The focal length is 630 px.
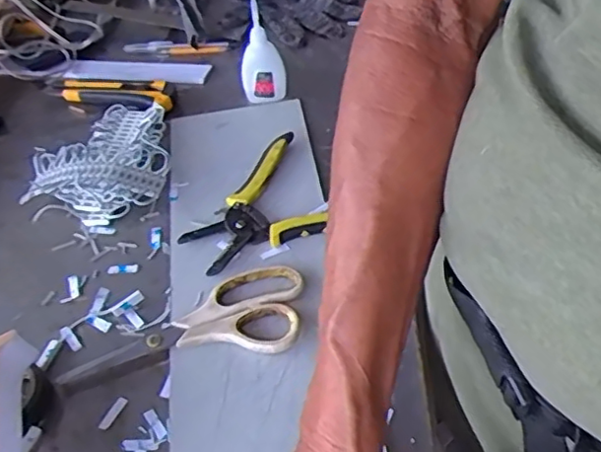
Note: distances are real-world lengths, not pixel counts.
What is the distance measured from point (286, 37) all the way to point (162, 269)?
0.374m

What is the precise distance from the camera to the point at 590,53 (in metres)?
0.247

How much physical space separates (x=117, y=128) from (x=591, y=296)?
0.510 metres

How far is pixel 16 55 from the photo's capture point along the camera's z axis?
708 mm

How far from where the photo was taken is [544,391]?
274mm

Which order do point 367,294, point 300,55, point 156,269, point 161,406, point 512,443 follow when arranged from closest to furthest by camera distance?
point 367,294, point 512,443, point 161,406, point 156,269, point 300,55

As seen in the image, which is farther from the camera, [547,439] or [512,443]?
[512,443]

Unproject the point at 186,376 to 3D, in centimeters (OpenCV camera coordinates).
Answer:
(-8.2, 10.9, 45.2)

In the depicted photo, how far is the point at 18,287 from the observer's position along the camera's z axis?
52.7 centimetres

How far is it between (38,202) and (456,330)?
1.275ft

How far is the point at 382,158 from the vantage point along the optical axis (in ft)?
1.047

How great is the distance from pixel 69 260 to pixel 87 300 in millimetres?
52

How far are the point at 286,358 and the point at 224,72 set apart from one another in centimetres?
39.0

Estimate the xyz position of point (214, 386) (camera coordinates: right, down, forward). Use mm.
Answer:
(-61, 114, 444)

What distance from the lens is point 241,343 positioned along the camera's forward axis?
457 mm

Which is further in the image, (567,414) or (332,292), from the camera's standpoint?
(332,292)

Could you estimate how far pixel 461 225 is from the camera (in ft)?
1.002

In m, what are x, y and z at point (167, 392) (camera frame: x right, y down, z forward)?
(-0.094, 0.118, 0.444)

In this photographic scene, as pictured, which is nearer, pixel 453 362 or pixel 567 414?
pixel 567 414

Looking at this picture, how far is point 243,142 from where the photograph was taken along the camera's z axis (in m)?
0.637

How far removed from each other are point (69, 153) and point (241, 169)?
0.162 metres

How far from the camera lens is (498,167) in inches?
10.81

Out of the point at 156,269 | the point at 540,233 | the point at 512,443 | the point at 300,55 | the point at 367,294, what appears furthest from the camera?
the point at 300,55
